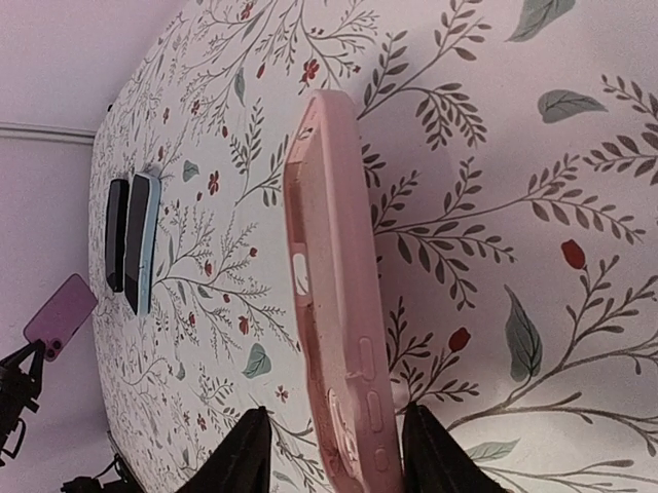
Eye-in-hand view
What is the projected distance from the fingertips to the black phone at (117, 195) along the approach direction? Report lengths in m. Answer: 0.325 m
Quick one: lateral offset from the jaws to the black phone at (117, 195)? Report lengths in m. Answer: left by 0.277 m
